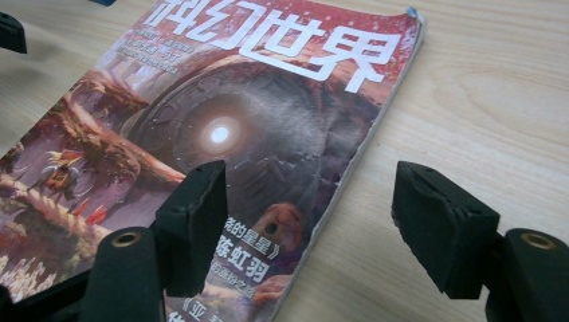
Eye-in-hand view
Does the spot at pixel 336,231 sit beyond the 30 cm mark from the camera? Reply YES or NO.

NO

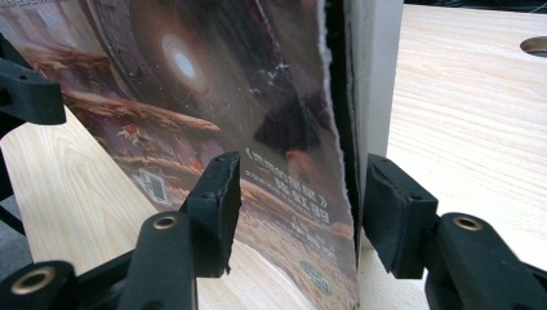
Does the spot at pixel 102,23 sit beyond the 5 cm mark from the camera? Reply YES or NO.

YES

